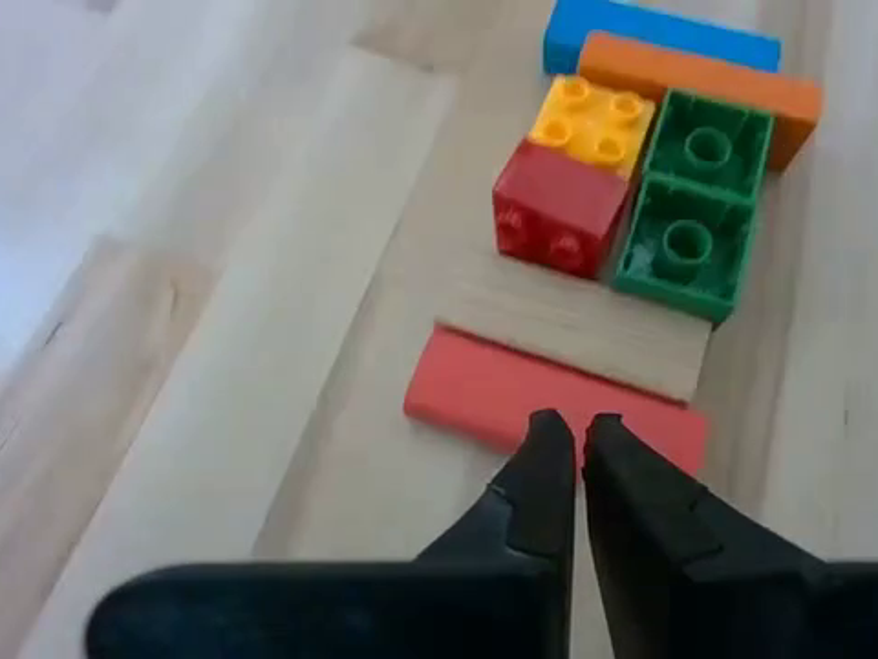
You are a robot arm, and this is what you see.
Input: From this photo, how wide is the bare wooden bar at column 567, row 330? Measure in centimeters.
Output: 2.4
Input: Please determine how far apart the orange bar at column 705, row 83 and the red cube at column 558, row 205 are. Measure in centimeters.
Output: 6.6
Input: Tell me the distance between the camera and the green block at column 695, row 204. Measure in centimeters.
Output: 16.2
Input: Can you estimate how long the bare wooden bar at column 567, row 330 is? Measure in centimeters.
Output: 7.2
